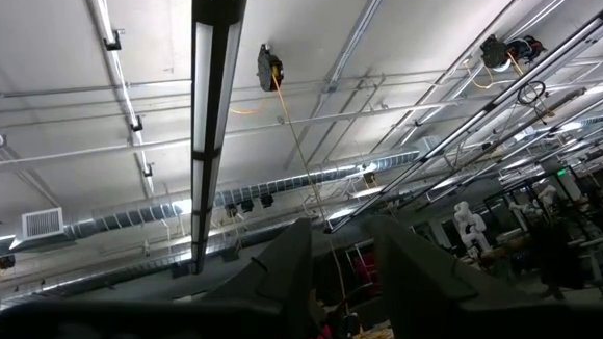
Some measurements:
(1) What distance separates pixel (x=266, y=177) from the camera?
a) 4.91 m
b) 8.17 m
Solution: a)
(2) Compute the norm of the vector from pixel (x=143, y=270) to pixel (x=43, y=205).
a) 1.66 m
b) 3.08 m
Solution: a)
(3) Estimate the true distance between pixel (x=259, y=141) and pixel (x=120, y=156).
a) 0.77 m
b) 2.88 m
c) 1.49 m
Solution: c)
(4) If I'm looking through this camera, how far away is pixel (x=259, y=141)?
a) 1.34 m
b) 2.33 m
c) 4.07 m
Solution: c)
